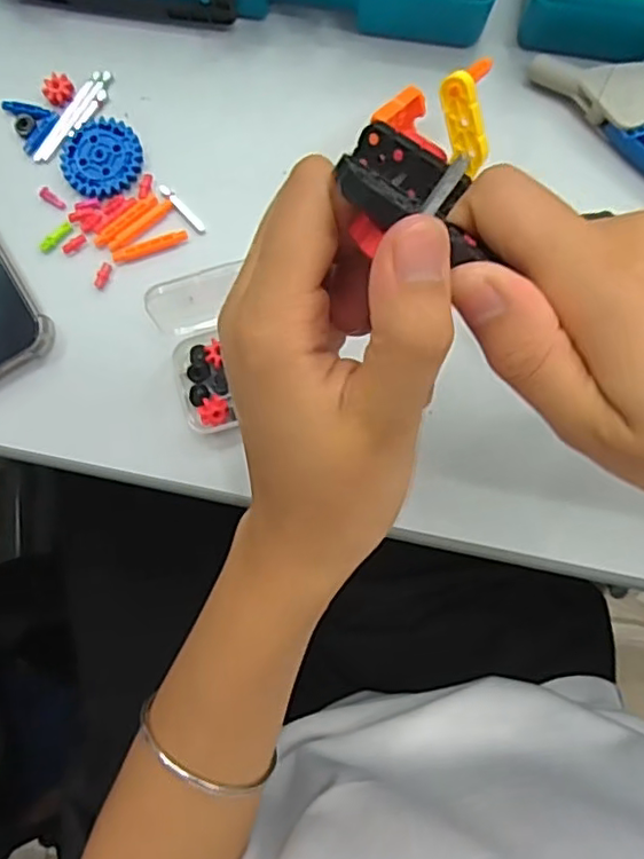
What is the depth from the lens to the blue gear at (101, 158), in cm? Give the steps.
Opposite edges: (59, 157), (143, 157)
Actual size parallel to the image plane ≈ 4.2 cm
Size in pixels = 143 - 59 = 84 px
Focal length ≈ 670 px
Distance = focal length * actual size / size in pixels = 670 * 4.2 / 84 = 33.5 cm
